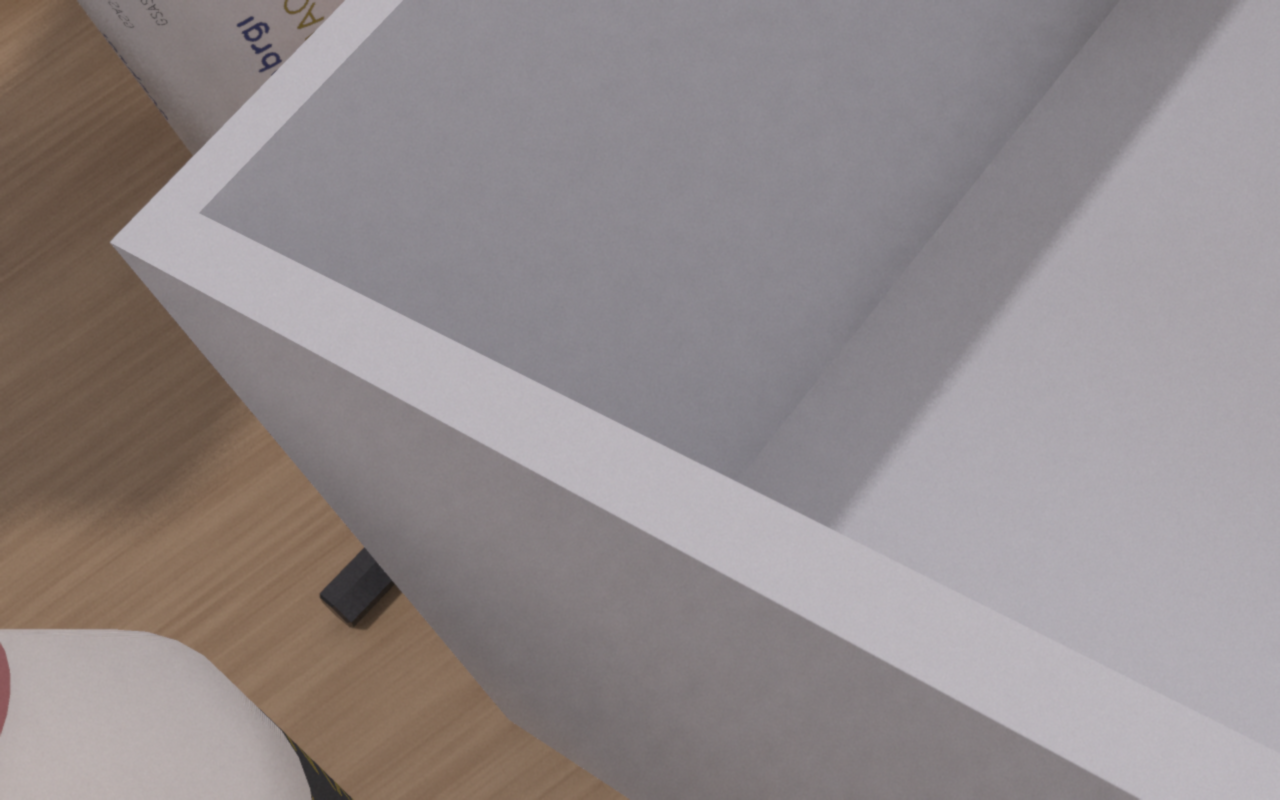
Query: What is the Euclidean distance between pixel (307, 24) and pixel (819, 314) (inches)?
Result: About 4.3 in apart.
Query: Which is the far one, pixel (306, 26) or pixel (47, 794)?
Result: Pixel (306, 26) sits farther back.
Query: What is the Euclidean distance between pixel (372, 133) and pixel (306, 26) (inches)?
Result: About 5.0 in, straight-line.
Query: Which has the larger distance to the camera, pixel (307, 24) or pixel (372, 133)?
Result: I'd go with pixel (307, 24).
